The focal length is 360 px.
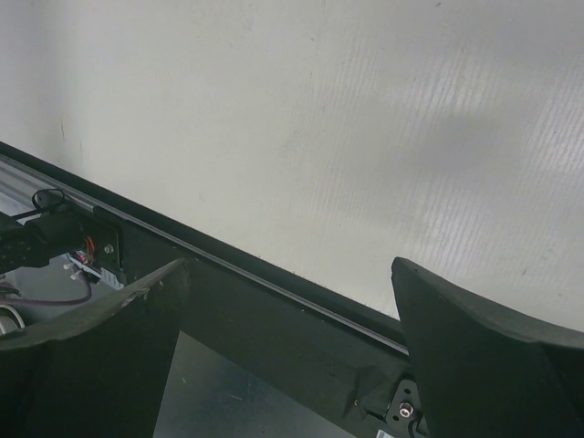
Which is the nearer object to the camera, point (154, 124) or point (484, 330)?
point (484, 330)

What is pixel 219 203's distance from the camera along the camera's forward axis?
402 millimetres

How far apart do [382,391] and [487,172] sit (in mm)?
241

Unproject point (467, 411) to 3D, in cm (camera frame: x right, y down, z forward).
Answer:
(4.3, 4.6, 8.6)

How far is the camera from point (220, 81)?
35.3cm

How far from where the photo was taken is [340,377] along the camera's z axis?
0.386 metres

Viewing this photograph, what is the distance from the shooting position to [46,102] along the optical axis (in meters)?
0.508

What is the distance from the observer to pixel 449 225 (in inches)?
11.35

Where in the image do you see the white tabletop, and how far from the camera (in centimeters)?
(365, 119), 29.5 centimeters

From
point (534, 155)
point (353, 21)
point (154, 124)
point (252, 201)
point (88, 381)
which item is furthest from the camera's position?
point (154, 124)

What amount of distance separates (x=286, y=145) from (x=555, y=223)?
225 mm

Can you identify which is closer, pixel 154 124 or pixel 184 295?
pixel 184 295

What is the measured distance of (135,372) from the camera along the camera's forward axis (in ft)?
0.324

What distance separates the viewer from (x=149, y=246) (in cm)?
48.4

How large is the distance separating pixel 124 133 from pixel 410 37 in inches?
13.84

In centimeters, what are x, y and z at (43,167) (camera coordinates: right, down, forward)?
(-40.6, -9.2, 57.3)

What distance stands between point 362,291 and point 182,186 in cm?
23.9

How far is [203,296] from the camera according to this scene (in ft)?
1.500
